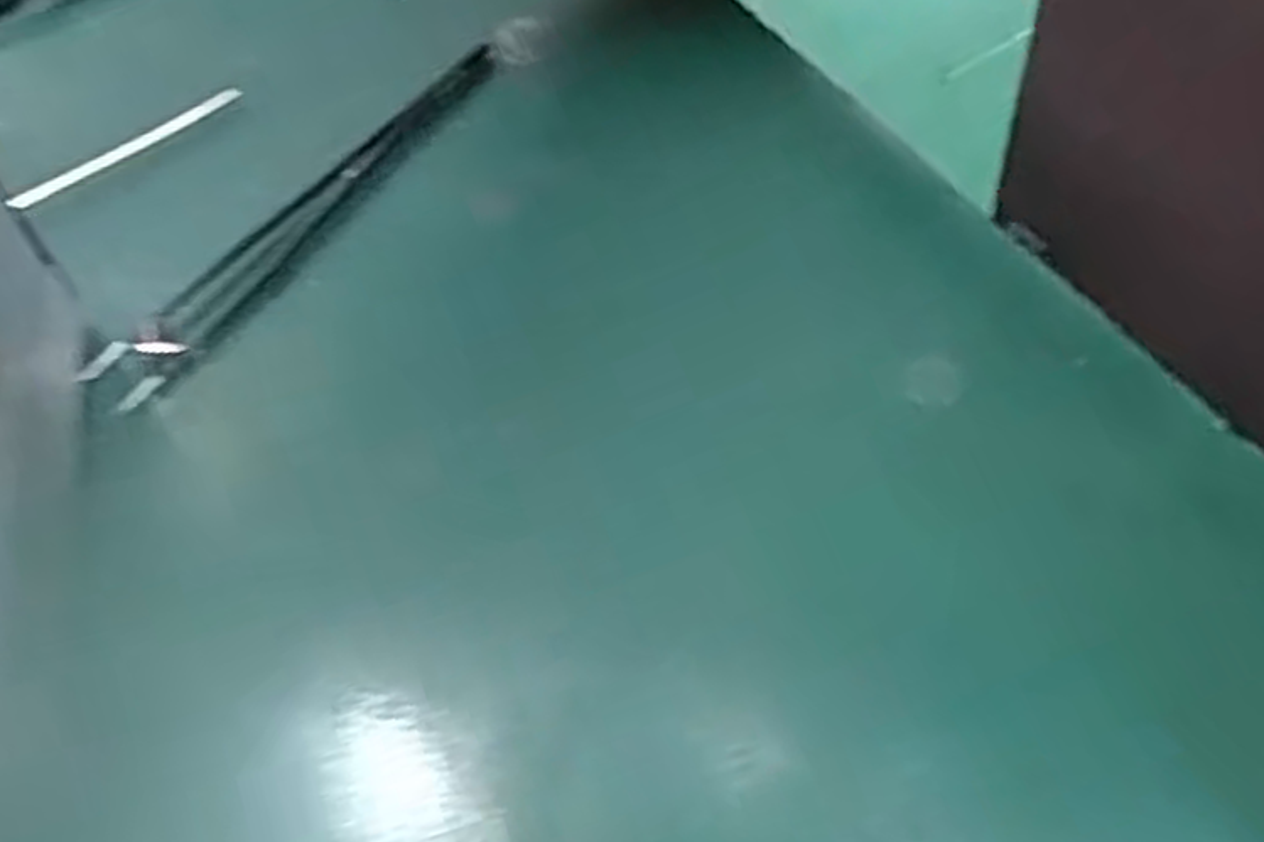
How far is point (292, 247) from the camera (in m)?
0.33
